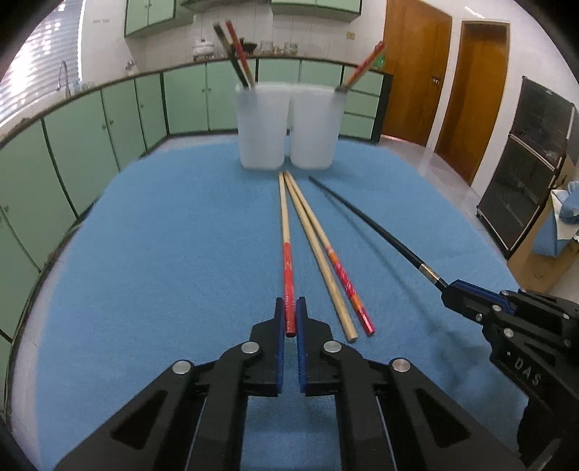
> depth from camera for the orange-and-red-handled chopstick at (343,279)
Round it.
0.18 metres
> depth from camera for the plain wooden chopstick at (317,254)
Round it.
0.20 metres
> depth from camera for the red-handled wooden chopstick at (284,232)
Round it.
0.21 metres
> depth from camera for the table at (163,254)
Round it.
0.19 metres
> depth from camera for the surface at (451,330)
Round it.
0.15 metres
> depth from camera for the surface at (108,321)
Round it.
0.13 metres
